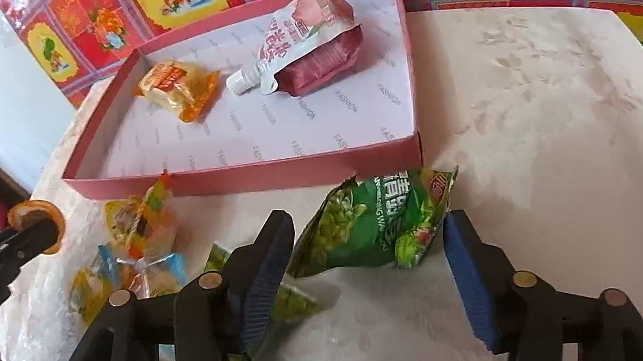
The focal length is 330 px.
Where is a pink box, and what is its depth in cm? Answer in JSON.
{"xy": [253, 141], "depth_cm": 19.4}
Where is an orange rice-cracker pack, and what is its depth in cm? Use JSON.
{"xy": [182, 89], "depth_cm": 21.7}
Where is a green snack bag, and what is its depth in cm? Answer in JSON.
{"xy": [382, 220], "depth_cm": 11.5}
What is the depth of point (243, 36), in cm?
27.5
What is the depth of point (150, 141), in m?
0.218
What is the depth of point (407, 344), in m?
0.109
